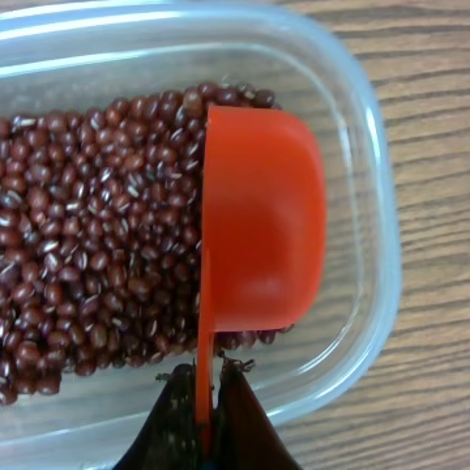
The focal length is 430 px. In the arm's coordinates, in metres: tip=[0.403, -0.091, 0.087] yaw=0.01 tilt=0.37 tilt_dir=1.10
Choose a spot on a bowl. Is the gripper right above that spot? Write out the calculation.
Bowl: pixel (63, 56)
Where the gripper would land: (189, 314)
Error right in the picture ≈ -0.047 m
Error up in the picture ≈ 0.096 m
Picture right, in the arm's axes = (cos(yaw), sin(yaw)) = (cos(0.01), sin(0.01)) = (1.000, 0.010)
Picture up, in the arm's axes = (-sin(yaw), cos(yaw)) = (-0.010, 1.000)
Move = error right * picture right + error up * picture up = -0.047 * (1.000, 0.010) + 0.096 * (-0.010, 1.000) = (-0.048, 0.096) m
Goal = tip + move = (0.403, -0.091) + (-0.048, 0.096) = (0.355, 0.005) m
Distance to move = sqrt((-0.048)^2 + 0.096^2) = 0.107 m
Lined up (within 0.02 m)? 0.107 >= 0.02, so no
